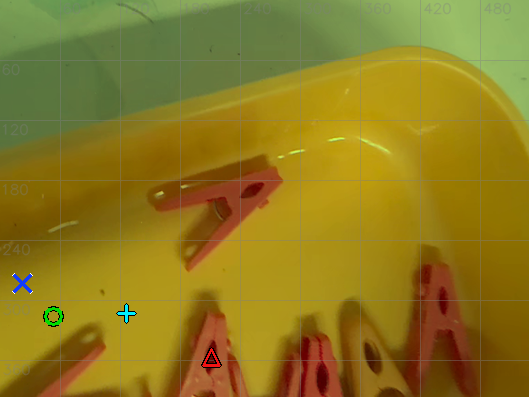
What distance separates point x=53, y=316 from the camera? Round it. 0.19 metres
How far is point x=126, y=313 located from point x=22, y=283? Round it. 0.04 metres
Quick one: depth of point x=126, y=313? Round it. 0.20 metres
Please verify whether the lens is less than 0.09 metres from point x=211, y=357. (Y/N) N
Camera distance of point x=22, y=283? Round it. 0.19 metres
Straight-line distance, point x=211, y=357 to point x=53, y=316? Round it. 0.07 metres
